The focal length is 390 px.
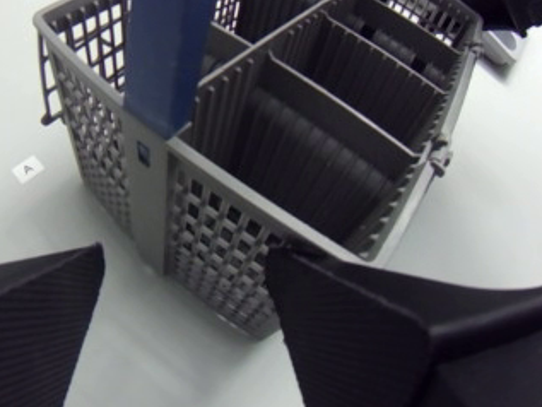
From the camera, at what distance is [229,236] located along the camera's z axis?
134 mm

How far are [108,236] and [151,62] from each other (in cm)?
14.0

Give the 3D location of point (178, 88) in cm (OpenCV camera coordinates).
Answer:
(-2.3, -2.9, 9.2)

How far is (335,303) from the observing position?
0.243 ft

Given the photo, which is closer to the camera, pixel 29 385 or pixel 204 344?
pixel 29 385

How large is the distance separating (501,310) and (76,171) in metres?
0.229

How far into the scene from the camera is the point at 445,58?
0.191 metres

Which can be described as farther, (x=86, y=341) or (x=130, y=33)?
(x=86, y=341)

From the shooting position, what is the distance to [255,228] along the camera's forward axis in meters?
0.117

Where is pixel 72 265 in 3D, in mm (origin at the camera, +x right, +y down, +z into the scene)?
(-46, 16, 83)

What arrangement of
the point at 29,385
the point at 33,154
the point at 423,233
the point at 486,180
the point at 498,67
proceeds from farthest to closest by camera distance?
the point at 498,67 → the point at 486,180 → the point at 423,233 → the point at 33,154 → the point at 29,385

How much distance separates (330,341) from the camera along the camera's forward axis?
7.6 cm

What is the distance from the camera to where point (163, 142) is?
0.103 m

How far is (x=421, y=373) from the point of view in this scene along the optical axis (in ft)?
0.159

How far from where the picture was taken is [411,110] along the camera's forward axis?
0.176 metres

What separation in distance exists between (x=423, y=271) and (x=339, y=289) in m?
0.197

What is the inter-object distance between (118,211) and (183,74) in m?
0.120

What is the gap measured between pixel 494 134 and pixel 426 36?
0.216 m

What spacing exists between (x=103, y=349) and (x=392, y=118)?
18.3cm

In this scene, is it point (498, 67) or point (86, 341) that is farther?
point (498, 67)

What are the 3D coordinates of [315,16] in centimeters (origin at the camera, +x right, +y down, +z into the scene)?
(2.4, -8.5, 16.4)

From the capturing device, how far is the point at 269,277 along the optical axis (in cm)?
11.4

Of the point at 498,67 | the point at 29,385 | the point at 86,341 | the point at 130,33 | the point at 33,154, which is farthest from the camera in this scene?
the point at 498,67
